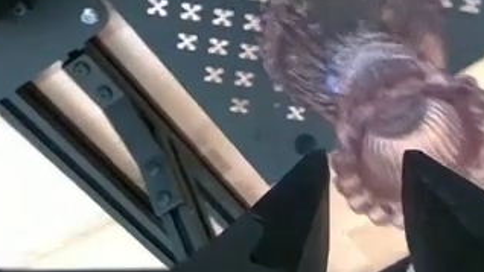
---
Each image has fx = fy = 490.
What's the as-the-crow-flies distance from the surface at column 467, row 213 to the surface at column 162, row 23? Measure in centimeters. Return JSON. {"estimate_cm": 13.6}
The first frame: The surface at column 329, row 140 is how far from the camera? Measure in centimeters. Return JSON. {"estimate_cm": 20.3}
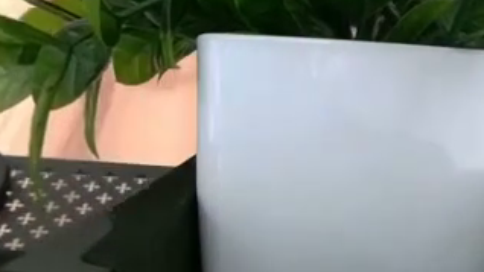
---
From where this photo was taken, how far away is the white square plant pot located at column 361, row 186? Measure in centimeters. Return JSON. {"estimate_cm": 7.7}
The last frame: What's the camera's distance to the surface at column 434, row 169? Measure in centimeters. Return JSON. {"estimate_cm": 7.7}
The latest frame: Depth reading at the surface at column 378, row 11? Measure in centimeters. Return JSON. {"estimate_cm": 8.7}
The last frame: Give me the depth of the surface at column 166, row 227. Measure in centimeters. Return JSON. {"estimate_cm": 7.9}
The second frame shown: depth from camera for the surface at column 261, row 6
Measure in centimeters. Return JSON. {"estimate_cm": 8.9}
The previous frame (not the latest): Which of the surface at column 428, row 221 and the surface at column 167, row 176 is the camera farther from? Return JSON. {"estimate": "surface at column 167, row 176"}
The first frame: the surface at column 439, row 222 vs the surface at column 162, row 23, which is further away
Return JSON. {"estimate": "surface at column 162, row 23"}
